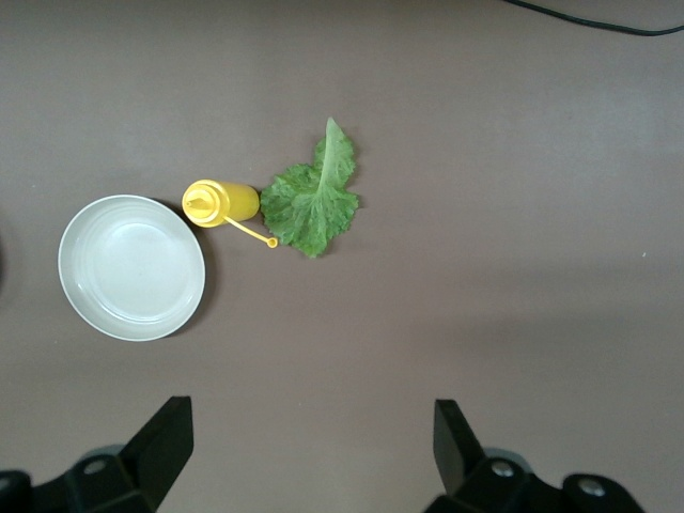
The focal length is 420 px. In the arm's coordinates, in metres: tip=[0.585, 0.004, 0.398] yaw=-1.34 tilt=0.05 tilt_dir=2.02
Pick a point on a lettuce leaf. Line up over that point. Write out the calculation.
Lettuce leaf: pixel (307, 205)
Going straight down, the gripper lands at: (347, 265)
Error right in the image ~ -0.050 m
Error up in the image ~ 0.081 m
Image right, in the arm's axes = (cos(yaw), sin(yaw)) = (cos(-1.34), sin(-1.34)) = (0.229, -0.973)
Image up, in the arm's axes = (-sin(yaw), cos(yaw)) = (0.973, 0.229)
Move = error right * image right + error up * image up = -0.050 * (0.229, -0.973) + 0.081 * (0.973, 0.229) = (0.067, 0.067) m
New position = tip + move = (0.585, 0.004) + (0.067, 0.067) = (0.652, 0.071) m
Distance to move = sqrt(0.067**2 + 0.067**2) = 0.095 m
Lined up to begin with (within 0.02 m)? 0.095 >= 0.02, so no
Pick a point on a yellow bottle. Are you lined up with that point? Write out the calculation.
Yellow bottle: pixel (212, 203)
Going straight down, the gripper lands at: (347, 265)
Error right in the image ~ -0.126 m
Error up in the image ~ 0.083 m
Image right, in the arm's axes = (cos(yaw), sin(yaw)) = (cos(-1.34), sin(-1.34)) = (0.229, -0.973)
Image up, in the arm's axes = (-sin(yaw), cos(yaw)) = (0.973, 0.229)
Move = error right * image right + error up * image up = -0.126 * (0.229, -0.973) + 0.083 * (0.973, 0.229) = (0.052, 0.142) m
New position = tip + move = (0.585, 0.004) + (0.052, 0.142) = (0.637, 0.146) m
Distance to move = sqrt(0.052**2 + 0.142**2) = 0.151 m
Lined up (within 0.02 m)? 0.151 >= 0.02, so no
